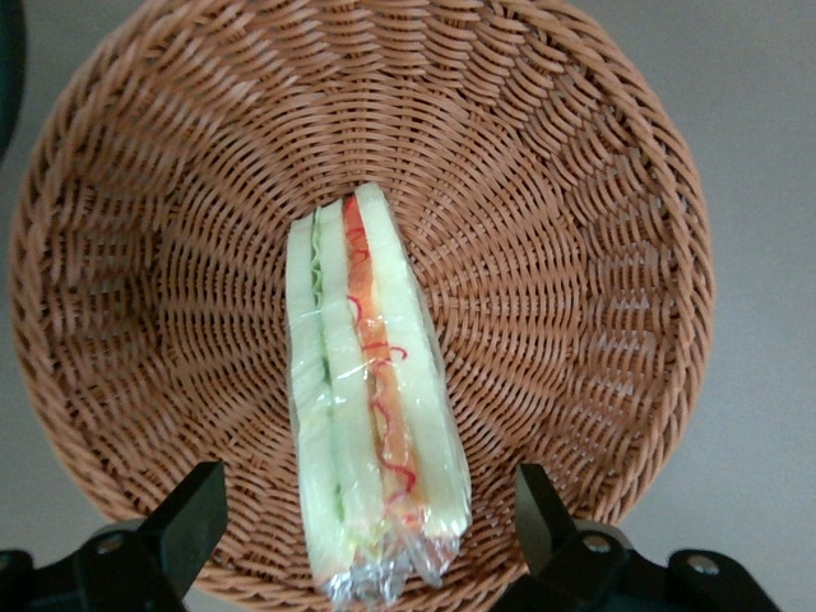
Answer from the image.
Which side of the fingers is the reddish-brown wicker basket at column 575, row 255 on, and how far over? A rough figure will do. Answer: 9 centimeters to the right
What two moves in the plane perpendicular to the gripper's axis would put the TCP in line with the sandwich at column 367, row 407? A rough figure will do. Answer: 0 centimeters to the left / 2 centimeters up
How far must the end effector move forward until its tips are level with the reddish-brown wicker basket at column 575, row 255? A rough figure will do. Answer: Approximately 9 centimeters
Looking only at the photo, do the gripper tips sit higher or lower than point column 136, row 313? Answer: Lower
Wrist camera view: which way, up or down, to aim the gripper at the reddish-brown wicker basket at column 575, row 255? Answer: Up
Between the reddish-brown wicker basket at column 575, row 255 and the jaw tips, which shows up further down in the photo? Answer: The jaw tips
